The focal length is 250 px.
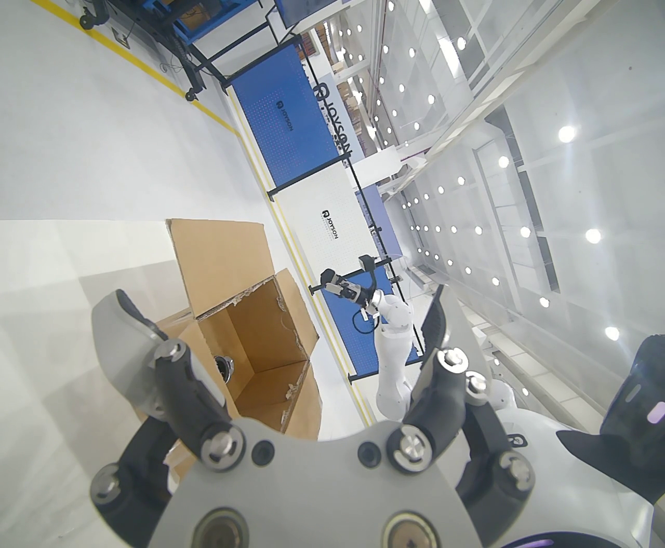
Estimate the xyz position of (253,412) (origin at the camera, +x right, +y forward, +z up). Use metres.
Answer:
(-0.123, 0.467, -0.255)

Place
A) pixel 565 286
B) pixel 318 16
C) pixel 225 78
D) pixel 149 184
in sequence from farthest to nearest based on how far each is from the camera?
pixel 565 286 > pixel 225 78 > pixel 318 16 > pixel 149 184

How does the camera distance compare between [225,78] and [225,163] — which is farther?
[225,78]

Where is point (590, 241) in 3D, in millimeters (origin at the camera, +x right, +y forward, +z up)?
(4314, 3632, 585)

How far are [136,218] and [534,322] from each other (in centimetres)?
713.7

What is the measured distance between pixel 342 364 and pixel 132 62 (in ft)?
12.376

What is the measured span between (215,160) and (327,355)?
2.556 meters

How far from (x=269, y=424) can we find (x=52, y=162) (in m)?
1.326

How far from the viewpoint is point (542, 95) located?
3.557 meters

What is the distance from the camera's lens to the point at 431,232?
702.6 centimetres

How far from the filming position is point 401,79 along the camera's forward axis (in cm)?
570.1

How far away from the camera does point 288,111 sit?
2.986 metres

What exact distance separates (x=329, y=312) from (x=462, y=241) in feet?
16.957

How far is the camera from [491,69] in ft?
12.837

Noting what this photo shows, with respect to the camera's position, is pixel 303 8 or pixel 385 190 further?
pixel 385 190

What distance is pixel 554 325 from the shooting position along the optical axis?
480.8 cm

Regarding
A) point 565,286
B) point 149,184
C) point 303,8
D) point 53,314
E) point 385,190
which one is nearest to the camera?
point 53,314

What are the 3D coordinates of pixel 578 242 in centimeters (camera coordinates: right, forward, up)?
(430.4, 382.9, 59.3)

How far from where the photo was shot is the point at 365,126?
645.4cm

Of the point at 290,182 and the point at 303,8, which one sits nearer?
the point at 303,8

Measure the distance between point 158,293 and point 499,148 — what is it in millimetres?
6196

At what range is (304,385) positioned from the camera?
1.712 feet

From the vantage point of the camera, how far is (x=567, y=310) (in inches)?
174.47
